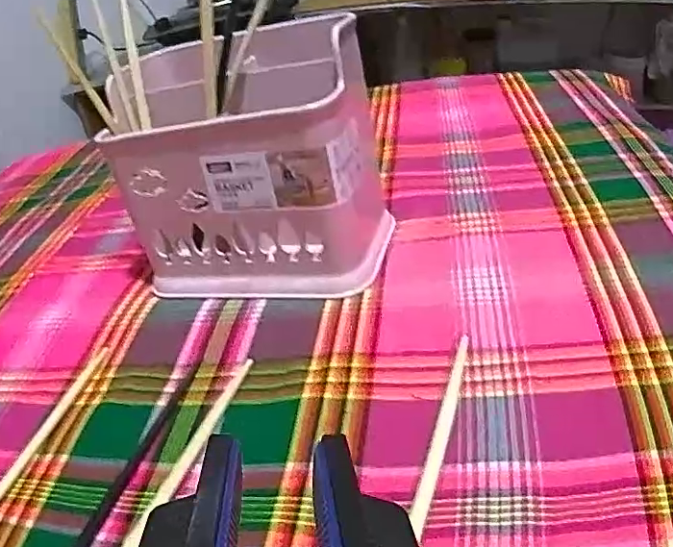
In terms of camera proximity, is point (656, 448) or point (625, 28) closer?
point (656, 448)

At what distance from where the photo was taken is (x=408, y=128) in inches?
21.31

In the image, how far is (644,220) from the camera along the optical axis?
33.5 centimetres

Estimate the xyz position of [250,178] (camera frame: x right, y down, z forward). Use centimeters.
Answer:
(-4.4, -5.0, 30.6)

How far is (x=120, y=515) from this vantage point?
0.224m

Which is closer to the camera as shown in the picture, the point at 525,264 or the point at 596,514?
the point at 596,514

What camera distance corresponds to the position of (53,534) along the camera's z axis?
0.719 ft

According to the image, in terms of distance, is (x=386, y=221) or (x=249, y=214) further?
(x=386, y=221)

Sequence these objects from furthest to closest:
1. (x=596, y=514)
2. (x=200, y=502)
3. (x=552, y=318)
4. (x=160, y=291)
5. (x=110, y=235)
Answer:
1. (x=110, y=235)
2. (x=160, y=291)
3. (x=552, y=318)
4. (x=596, y=514)
5. (x=200, y=502)

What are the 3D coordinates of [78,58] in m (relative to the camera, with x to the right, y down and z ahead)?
(-0.646, -0.564, 1.346)

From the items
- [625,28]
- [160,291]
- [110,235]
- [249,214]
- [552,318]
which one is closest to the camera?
[552,318]

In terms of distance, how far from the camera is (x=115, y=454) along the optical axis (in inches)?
10.09

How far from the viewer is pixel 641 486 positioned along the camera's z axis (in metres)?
0.192

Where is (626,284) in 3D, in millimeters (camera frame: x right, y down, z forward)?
(155, 4, 290)

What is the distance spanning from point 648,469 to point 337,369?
0.489ft

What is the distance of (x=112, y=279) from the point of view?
1.316ft

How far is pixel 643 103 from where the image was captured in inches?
53.91

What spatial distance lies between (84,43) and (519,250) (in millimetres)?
1437

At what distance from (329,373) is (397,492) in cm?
7.7

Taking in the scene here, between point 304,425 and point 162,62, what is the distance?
26.4cm

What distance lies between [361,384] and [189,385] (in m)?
0.089

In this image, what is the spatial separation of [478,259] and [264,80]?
158 mm

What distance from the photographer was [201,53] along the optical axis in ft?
1.211
